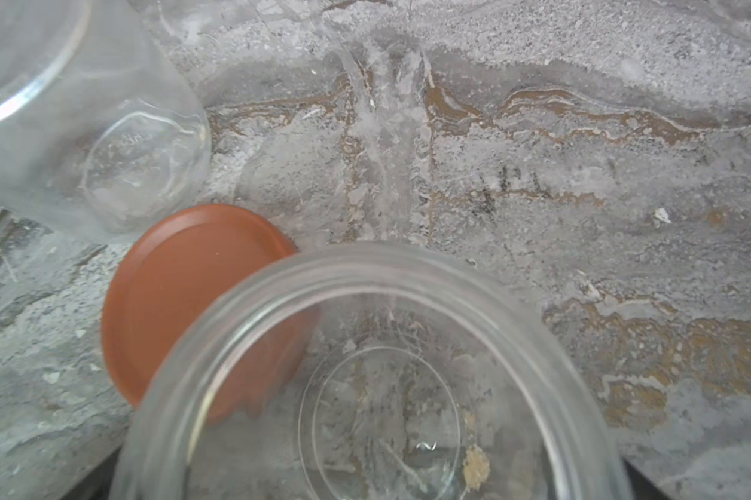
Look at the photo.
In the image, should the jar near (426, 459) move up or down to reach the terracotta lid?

up

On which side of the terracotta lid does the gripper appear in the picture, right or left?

right

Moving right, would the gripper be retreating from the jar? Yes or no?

no

